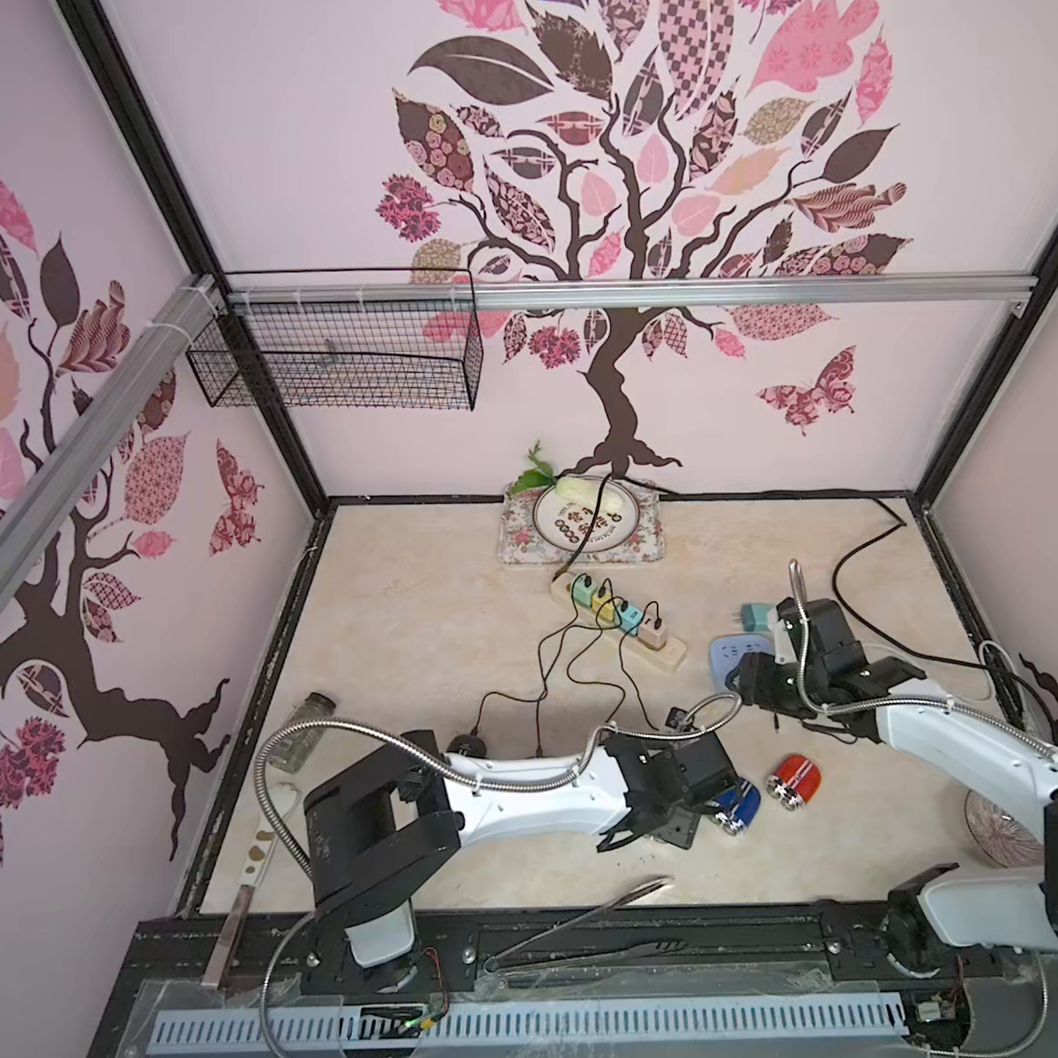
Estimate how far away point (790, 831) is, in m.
0.847
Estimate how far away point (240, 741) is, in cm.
97.6
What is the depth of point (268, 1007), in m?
0.719
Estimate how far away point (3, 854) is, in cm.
60.5
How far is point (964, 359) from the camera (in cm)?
108.8
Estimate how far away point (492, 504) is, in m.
1.219
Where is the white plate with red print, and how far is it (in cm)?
(617, 520), 118.4 cm
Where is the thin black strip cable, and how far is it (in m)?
(614, 478), 1.237 m
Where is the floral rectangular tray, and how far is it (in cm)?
(519, 540), 115.9 cm
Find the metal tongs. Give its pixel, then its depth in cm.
(664, 883), 80.5 cm
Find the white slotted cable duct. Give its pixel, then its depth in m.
(797, 1011), 0.719 m
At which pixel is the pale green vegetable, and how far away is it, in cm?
(577, 489), 118.3 cm
